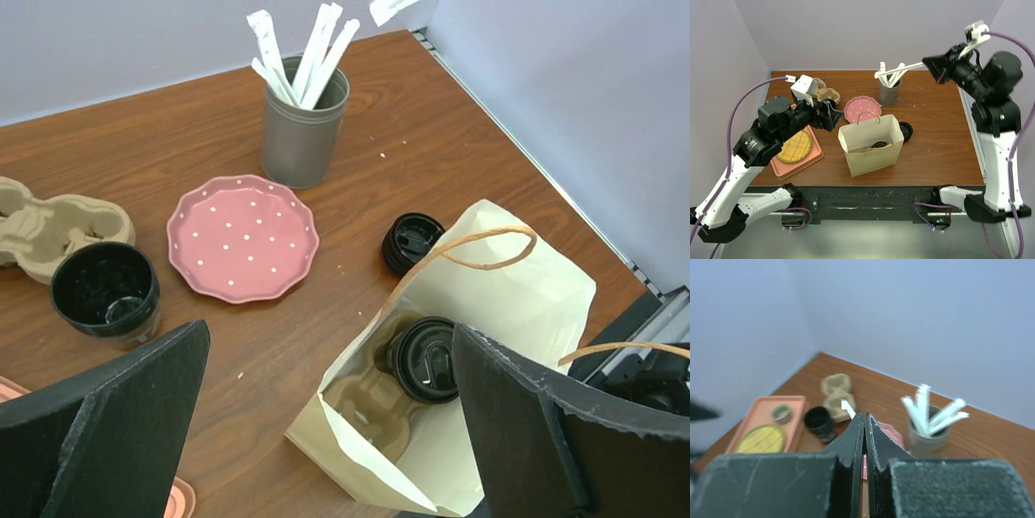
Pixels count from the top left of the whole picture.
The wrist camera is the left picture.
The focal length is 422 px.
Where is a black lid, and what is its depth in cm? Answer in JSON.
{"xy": [426, 358], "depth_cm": 43.1}
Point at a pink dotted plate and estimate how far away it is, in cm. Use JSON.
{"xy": [243, 238], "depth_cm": 57.4}
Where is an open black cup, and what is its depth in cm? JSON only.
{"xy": [106, 289], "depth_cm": 44.8}
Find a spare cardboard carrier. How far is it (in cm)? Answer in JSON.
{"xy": [54, 221], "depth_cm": 48.2}
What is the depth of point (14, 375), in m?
0.446
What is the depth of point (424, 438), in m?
0.439
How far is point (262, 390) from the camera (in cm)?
49.8
